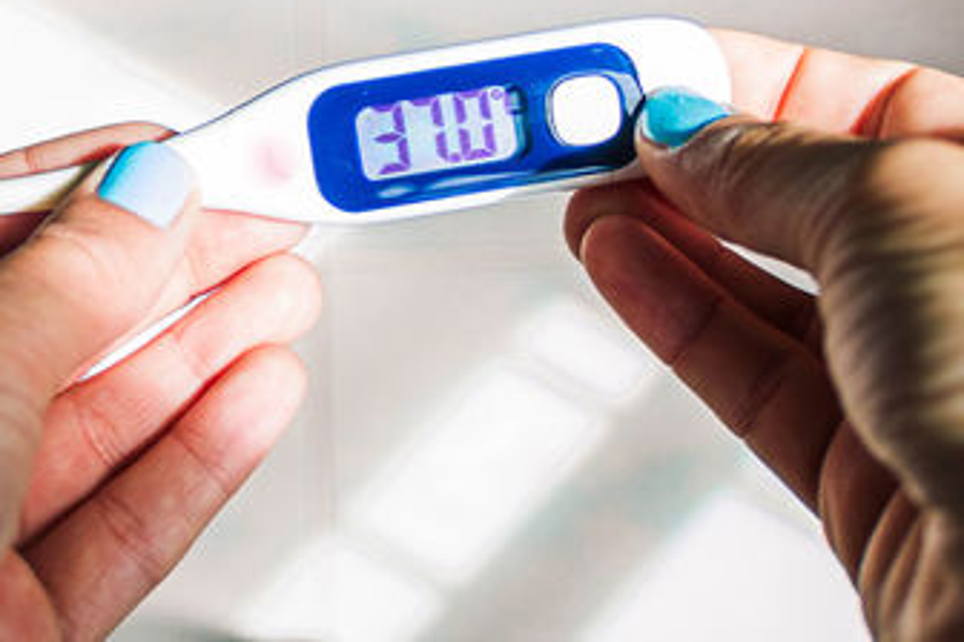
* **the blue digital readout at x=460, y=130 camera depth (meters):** 0.166
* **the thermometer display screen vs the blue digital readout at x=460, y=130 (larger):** blue digital readout
